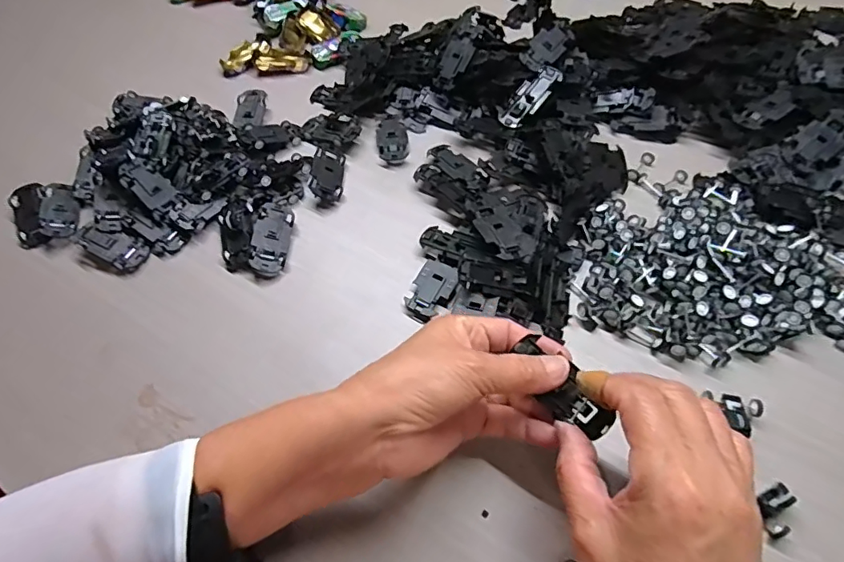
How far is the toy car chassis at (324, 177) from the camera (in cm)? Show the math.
Edge pixels: (328, 150), (323, 205)
Actual span ≈ 5.1 cm
Span in the image = √((328 − 323)² + (205 − 150)²) = 55 px
Focal length ≈ 510 px
Distance = focal length × actual span / span in the image = 510 × 5.1 / 55 = 47.3 cm
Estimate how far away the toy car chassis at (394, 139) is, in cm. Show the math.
Edge pixels: (392, 118), (392, 165)
Actual span ≈ 4.6 cm
Span in the image = 165 − 118 = 47 px
Distance = focal length × actual span / span in the image = 510 × 4.6 / 47 = 49.9 cm
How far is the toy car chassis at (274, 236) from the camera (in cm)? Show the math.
Edge pixels: (277, 205), (264, 278)
Actual span ≈ 6.3 cm
Span in the image = √((277 − 264)² + (278 − 205)²) = 74 px
Distance = focal length × actual span / span in the image = 510 × 6.3 / 74 = 43.4 cm
